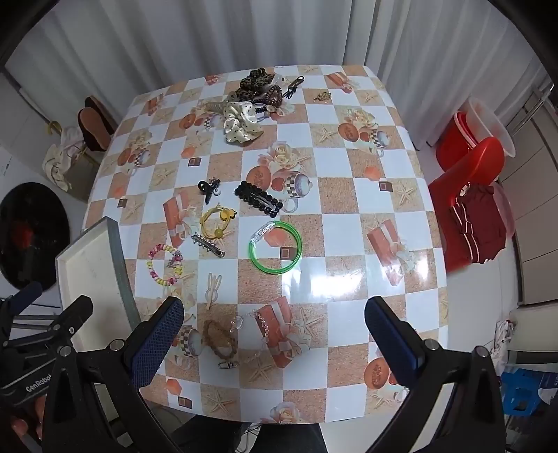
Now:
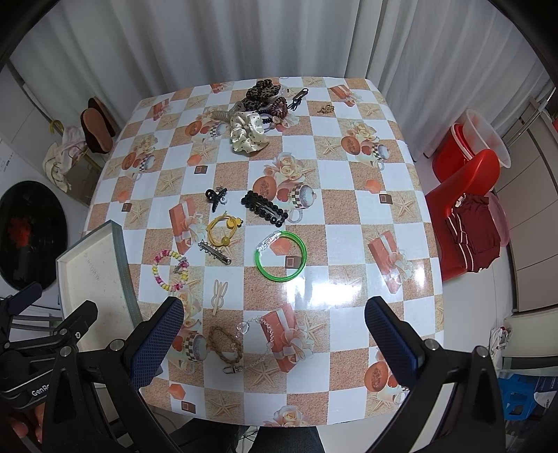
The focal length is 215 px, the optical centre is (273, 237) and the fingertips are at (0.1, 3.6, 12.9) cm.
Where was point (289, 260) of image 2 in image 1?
[284, 251]
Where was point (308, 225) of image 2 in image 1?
[304, 215]
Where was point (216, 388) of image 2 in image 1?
[212, 383]
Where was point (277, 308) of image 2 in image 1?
[272, 302]
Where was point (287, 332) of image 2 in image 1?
[282, 326]
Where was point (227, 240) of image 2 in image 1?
[220, 233]
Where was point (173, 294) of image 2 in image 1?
[168, 289]
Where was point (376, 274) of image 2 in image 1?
[376, 265]
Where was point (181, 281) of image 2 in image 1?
[175, 275]
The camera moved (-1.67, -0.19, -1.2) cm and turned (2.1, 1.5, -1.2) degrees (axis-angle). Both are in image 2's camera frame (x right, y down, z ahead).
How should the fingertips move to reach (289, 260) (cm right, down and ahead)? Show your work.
Same point in image 1: (284, 251)
Lens distortion: small
With the camera's turn undone = (284, 251) rotated by (-2.1, -1.5, 1.2) degrees = (278, 259)
Parallax in x = 278 − 289 = -11 px
Pixels from centre = 278 − 273 = 5 px
Depth = (focal length × move right − pixels from centre × move ahead) / parallax = (215 × (-1.67) − 5 × (-1.2)) / (-11) = (-359.05 − (-6)) / (-11) = -353.05 / (-11) = 32.1 cm
Right of the camera = (x − centre x) × depth / focal length = (289 − 273) × 32.1 / 215 = 2.4 cm
Down from the camera = (y − centre y) × depth / focal length = (260 − 237) × 32.1 / 215 = 3.4 cm
From the fingertips = (right, down, depth) − fingertips = (2.4, 3.4, 32.1) − (0.1, 3.6, 12.9) = (2.3, -0.2, 19.2) cm
Is that point where the fingertips would close? no
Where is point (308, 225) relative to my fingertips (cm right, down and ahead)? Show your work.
Same point in image 1: (304, 215)
Lens distortion: small
With the camera's turn undone = (304, 215) rotated by (-2.1, -1.5, 1.2) degrees = (299, 224)
Parallax in x = 299 − 308 = -9 px, too small to triangulate
Estimated depth ≈ 34.3 cm
Right of the camera = (x − centre x) × depth / focal length = (308 − 273) × 34.3 / 215 = 5.6 cm
Down from the camera = (y − centre y) × depth / focal length = (225 − 237) × 34.3 / 215 = -1.9 cm
From the fingertips = (right, down, depth) − fingertips = (5.6, -1.9, 34.3) − (0.1, 3.6, 12.9) = (5.5, -5.5, 21.4) cm
Is that point where the fingertips would close? no
